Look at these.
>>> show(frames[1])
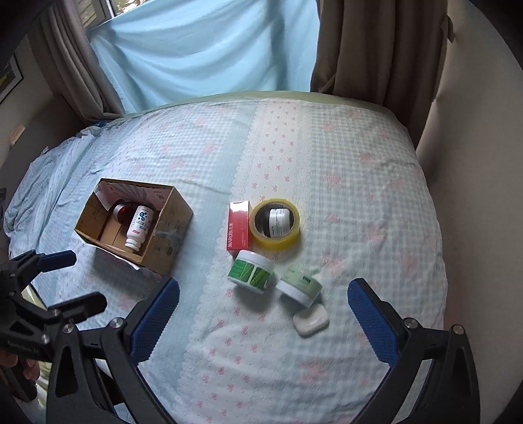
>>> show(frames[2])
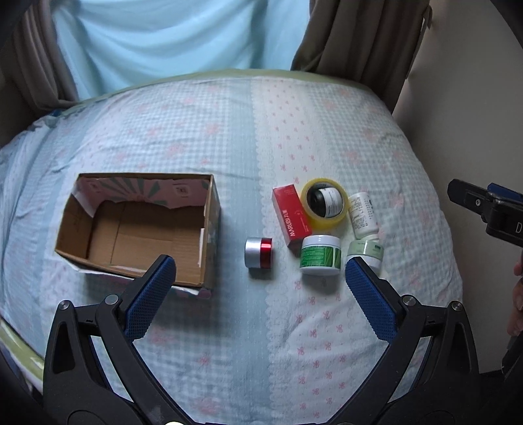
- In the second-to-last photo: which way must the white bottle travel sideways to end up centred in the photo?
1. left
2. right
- 2
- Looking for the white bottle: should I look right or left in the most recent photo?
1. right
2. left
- 1
